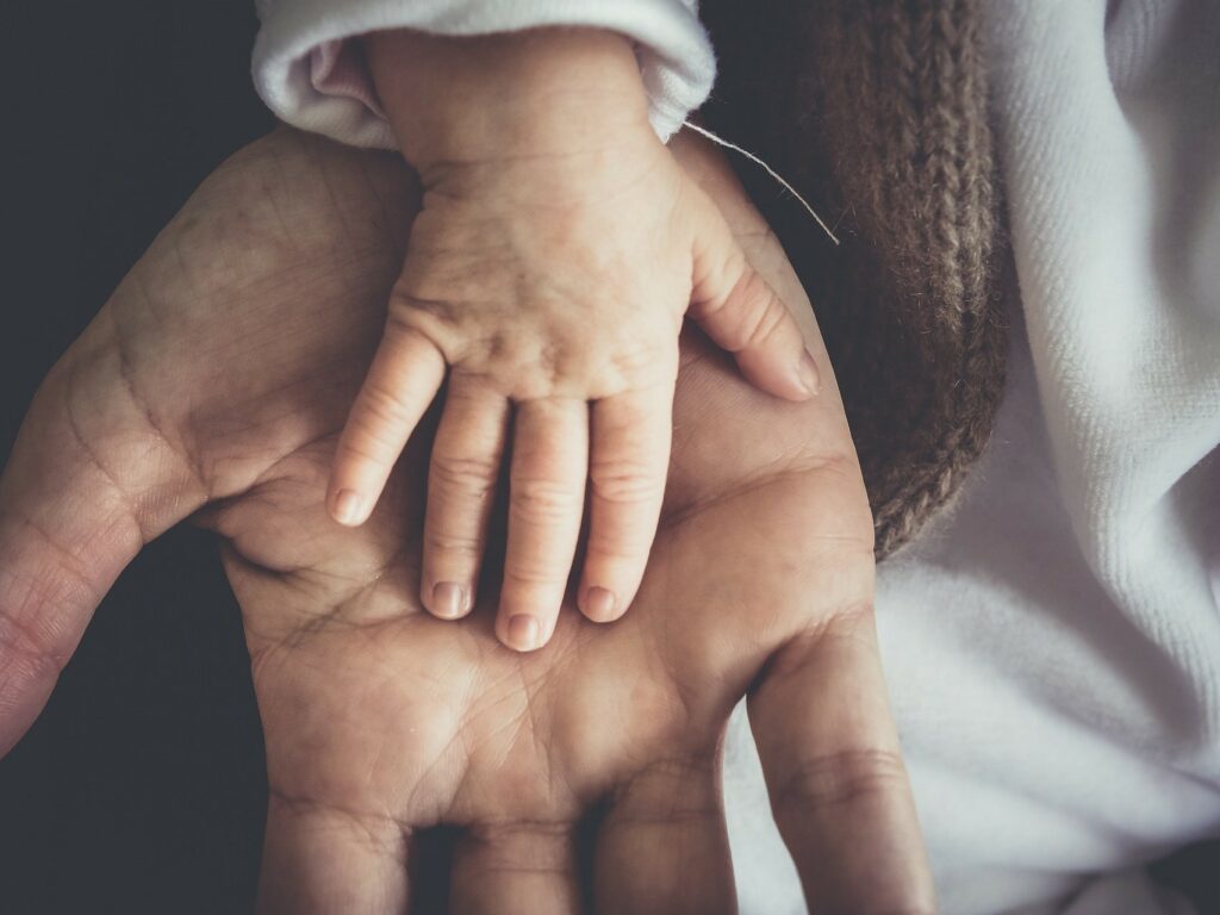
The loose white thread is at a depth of 20.0 cm.
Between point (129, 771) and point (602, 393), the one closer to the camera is point (602, 393).
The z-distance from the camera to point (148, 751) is 21.2 cm.
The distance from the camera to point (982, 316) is 18.5 cm.
